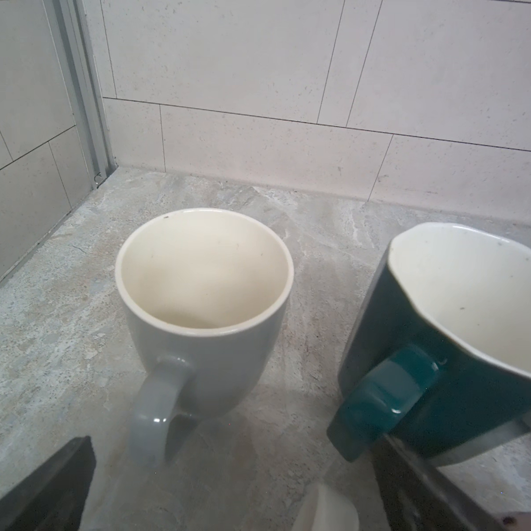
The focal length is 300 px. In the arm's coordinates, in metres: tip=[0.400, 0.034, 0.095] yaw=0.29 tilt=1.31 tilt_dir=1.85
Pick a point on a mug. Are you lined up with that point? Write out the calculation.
Mug: at (203, 271)
Spot straight below the gripper: (220, 525)
Error right in the picture ≈ -0.015 m
Error up in the picture ≈ 0.100 m
Picture right, in the arm's axes = (cos(yaw), sin(yaw)) = (cos(0.29), sin(0.29)) = (0.958, 0.286)
Picture up, in the arm's axes = (-sin(yaw), cos(yaw)) = (-0.286, 0.958)
Move = error right × picture right + error up × picture up = -0.015 × (0.958, 0.286) + 0.100 × (-0.286, 0.958) = (-0.043, 0.092) m
New position = tip + move = (0.400, 0.034) + (-0.043, 0.092) = (0.357, 0.126) m
Distance to move = √((-0.043)² + 0.092²) = 0.102 m
Lined up (within 0.02 m)? 0.102 ≥ 0.02, so no
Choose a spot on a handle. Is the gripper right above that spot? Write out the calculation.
Handle: at (395, 384)
Spot straight below the gripper: (220, 525)
Error right in the picture ≈ 0.057 m
Error up in the picture ≈ 0.017 m
Picture right, in the arm's axes = (cos(yaw), sin(yaw)) = (cos(0.29), sin(0.29)) = (0.958, 0.286)
Picture up, in the arm's axes = (-sin(yaw), cos(yaw)) = (-0.286, 0.958)
Move = error right × picture right + error up × picture up = 0.057 × (0.958, 0.286) + 0.017 × (-0.286, 0.958) = (0.050, 0.033) m
New position = tip + move = (0.400, 0.034) + (0.050, 0.033) = (0.450, 0.067) m
Distance to move = √(0.050² + 0.033²) = 0.060 m
Lined up (within 0.02 m)? 0.060 ≥ 0.02, so no
